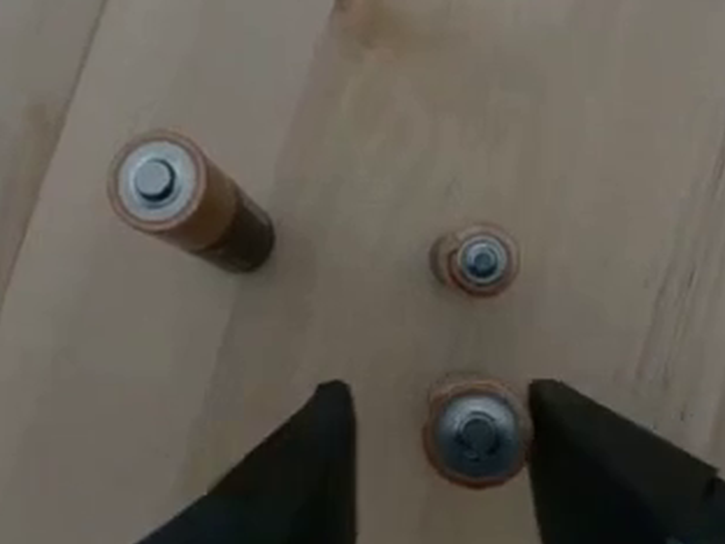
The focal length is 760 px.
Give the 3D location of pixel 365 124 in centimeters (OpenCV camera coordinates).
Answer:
(0.1, -2.9, 14.9)

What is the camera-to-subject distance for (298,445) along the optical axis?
83 mm

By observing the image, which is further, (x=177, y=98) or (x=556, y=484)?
(x=177, y=98)

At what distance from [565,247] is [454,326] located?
2.6cm

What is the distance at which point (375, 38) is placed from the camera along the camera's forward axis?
0.151 m

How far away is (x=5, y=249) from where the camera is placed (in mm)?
152

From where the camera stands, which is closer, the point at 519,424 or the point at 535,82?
the point at 519,424

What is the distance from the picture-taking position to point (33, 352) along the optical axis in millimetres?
149

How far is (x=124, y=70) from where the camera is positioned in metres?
0.154

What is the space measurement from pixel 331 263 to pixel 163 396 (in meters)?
0.041

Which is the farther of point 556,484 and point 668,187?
point 668,187

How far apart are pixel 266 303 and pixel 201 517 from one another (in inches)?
3.18

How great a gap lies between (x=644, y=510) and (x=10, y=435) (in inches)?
4.90

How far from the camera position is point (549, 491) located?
0.306ft

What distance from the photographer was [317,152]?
0.489ft

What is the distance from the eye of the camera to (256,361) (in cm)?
14.5

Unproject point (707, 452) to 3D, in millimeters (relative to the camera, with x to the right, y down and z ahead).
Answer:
(63, 33, 136)

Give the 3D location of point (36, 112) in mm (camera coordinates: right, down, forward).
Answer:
(-67, -33, 155)

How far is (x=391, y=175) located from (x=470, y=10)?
0.121ft

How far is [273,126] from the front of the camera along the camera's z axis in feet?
0.494

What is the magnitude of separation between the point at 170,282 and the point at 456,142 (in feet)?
0.204
